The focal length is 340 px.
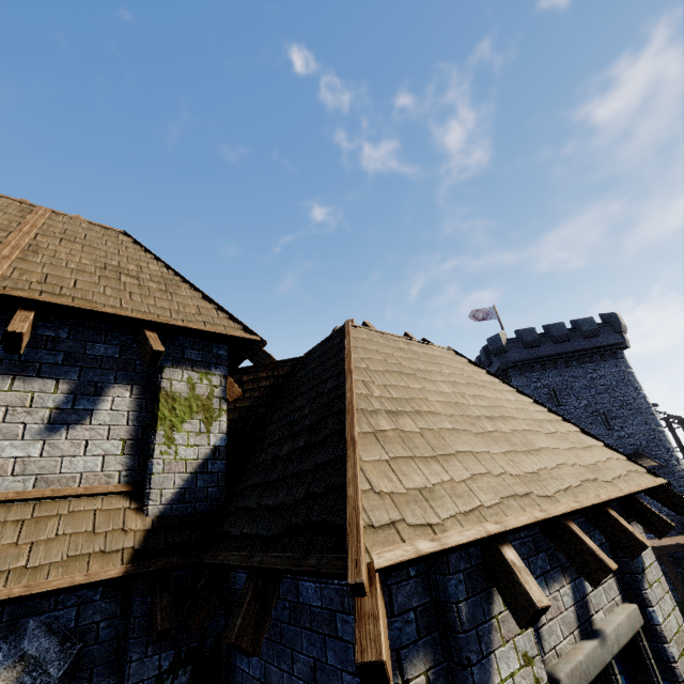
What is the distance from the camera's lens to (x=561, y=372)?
29.8 meters

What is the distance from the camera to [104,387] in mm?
4617

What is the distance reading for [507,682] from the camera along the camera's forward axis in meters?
2.60

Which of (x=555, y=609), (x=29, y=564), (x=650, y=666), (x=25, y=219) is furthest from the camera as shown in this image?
(x=25, y=219)

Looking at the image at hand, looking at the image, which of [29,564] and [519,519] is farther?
[29,564]

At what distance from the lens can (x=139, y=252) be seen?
6762 millimetres

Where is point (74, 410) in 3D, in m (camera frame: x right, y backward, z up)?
(-3.38, -4.32, -0.87)

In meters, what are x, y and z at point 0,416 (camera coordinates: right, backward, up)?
(-3.89, -3.89, -0.85)

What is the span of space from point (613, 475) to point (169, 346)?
23.0ft

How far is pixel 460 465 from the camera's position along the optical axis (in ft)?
11.4

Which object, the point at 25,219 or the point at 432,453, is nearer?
the point at 432,453

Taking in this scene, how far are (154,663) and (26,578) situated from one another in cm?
161

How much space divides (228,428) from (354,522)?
4.27 metres

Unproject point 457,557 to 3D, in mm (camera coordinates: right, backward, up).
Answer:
(962, -2836, -1786)

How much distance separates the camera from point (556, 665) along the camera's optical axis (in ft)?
10.6

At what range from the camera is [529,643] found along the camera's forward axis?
2.91 metres

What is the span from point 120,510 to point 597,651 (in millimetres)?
5447

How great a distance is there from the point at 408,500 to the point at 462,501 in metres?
0.60

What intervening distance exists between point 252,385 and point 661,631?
22.6ft

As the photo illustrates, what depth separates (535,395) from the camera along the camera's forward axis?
96.3ft

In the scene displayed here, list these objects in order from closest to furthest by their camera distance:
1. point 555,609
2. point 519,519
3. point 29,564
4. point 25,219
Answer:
point 519,519, point 29,564, point 555,609, point 25,219

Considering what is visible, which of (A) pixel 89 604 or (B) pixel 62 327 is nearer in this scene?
(A) pixel 89 604

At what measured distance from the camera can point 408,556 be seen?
2152 mm
